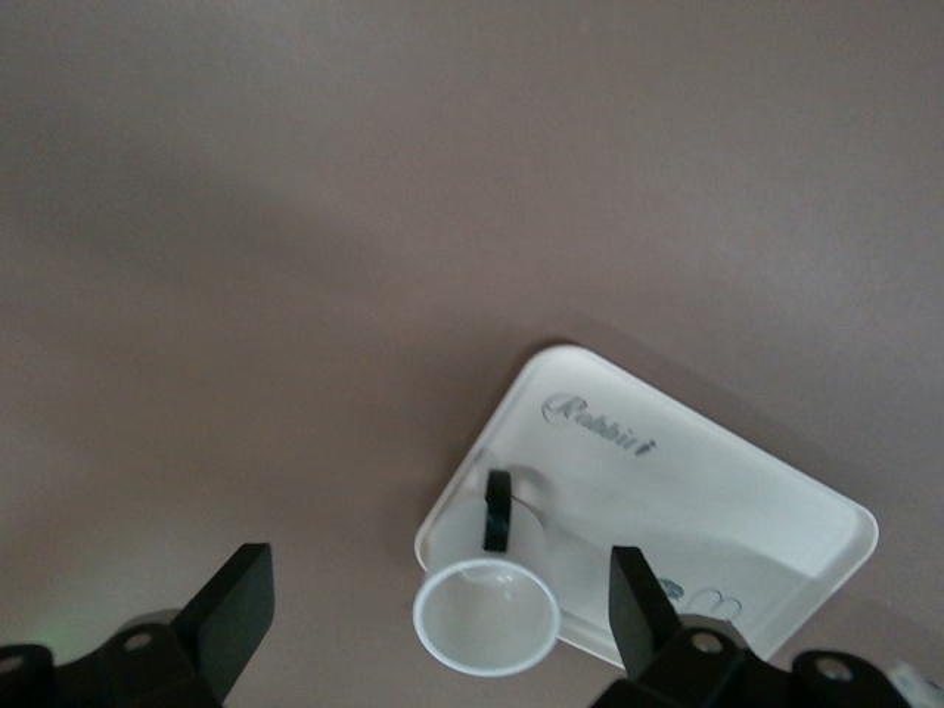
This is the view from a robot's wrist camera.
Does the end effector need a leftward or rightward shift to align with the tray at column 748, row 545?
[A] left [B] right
[B]
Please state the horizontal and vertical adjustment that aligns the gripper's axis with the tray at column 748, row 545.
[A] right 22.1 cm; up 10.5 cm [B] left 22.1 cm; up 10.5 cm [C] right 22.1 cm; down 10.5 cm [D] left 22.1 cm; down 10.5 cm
[C]
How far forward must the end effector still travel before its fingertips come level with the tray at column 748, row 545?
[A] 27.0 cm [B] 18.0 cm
[A]
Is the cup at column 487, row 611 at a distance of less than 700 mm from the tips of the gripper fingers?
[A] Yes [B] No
[A]
